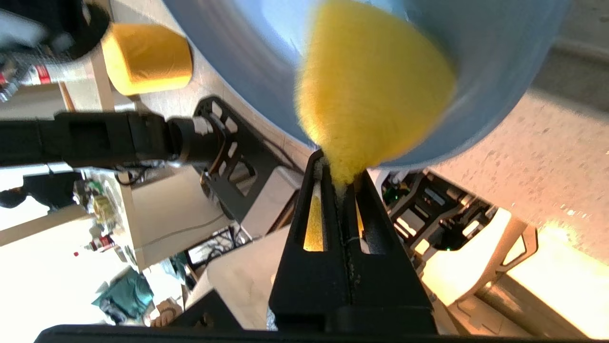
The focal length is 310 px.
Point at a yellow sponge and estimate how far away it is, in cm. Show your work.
Position in the image: (146, 51)
Endpoints: (142, 24), (152, 91)
Span in the image = sqrt((152 - 142)^2 + (91 - 24)^2) = 68 px
True span ≈ 39.5 cm
Depth = focal length * true span / span in the image = 310 * 39.5 / 68 = 180.1 cm
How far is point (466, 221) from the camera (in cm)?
104.8
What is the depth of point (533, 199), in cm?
25.5
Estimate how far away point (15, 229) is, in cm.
287.9
